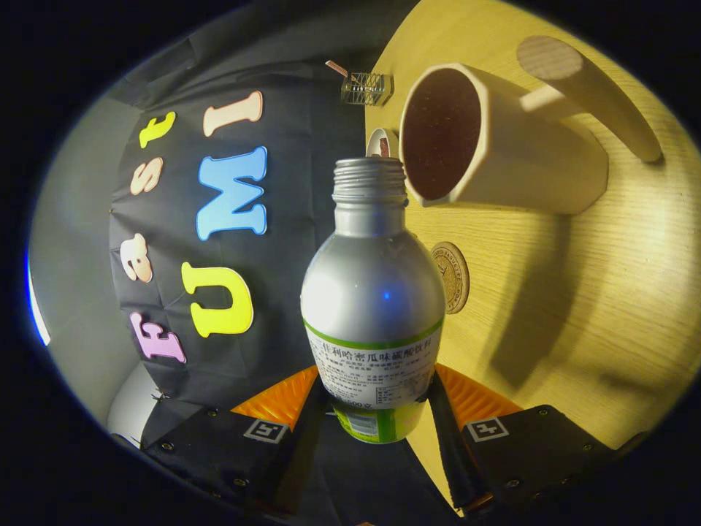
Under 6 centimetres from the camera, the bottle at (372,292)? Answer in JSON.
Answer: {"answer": false}
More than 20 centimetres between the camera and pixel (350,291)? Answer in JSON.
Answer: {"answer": false}
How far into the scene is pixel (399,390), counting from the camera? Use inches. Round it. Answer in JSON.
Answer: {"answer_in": 4}
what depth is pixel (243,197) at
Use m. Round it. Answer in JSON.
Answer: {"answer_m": 0.73}
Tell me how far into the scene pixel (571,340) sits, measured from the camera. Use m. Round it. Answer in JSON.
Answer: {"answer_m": 0.11}
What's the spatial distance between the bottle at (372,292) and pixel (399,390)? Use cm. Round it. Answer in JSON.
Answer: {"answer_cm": 6}
